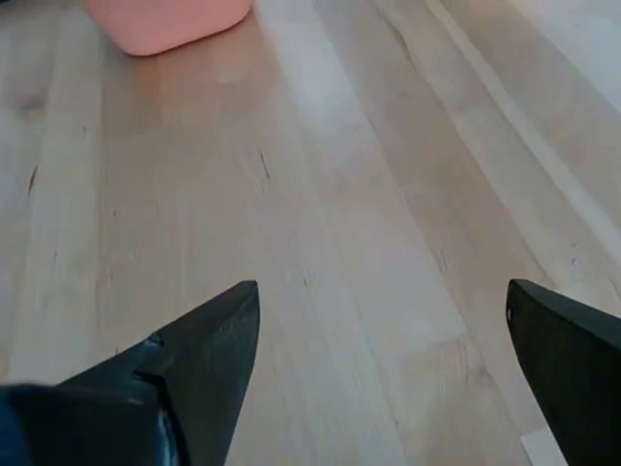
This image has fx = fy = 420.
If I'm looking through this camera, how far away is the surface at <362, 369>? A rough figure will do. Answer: 0.20 m.
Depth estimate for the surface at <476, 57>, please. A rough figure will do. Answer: That's 0.29 m.
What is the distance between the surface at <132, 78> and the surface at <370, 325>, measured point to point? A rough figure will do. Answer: 0.29 m or so.
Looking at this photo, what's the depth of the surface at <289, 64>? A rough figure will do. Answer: Roughly 0.33 m.
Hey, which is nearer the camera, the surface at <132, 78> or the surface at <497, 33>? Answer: Looks like the surface at <497, 33>.
